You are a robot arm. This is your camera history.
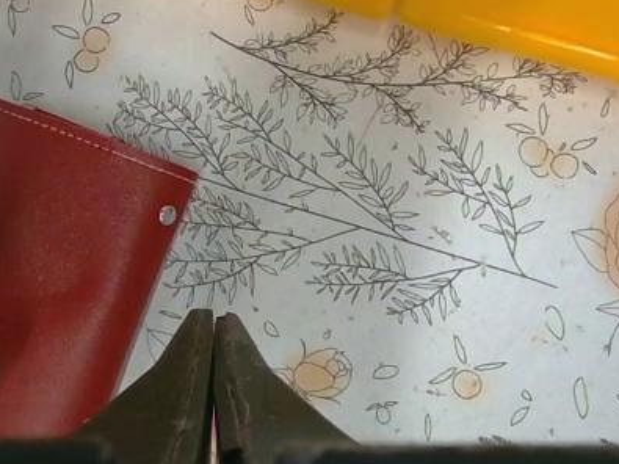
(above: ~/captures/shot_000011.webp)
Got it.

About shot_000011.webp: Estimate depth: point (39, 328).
20.1 centimetres.
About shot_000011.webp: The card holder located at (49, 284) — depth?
The camera is 20.1 centimetres from the card holder located at (49, 284).
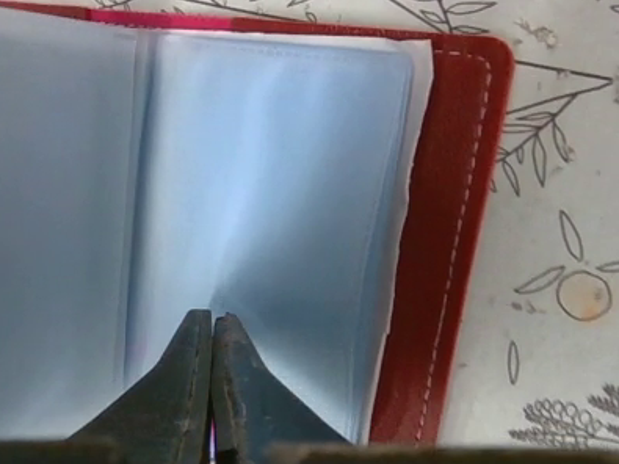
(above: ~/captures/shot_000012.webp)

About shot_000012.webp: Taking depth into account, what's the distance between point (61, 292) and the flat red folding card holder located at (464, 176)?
My estimate is 8.8 centimetres.
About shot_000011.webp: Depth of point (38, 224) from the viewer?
It's about 20.2 centimetres away.
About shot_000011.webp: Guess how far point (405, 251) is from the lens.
The camera is 22.5 centimetres from point (405, 251).
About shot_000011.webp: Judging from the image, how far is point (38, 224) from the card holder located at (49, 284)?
I get 1.9 centimetres.
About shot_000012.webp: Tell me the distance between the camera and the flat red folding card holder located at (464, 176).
It's 13.5 centimetres away.
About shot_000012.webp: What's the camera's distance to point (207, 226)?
It's 15.0 centimetres away.
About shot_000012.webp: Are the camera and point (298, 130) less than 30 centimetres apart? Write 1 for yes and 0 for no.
1
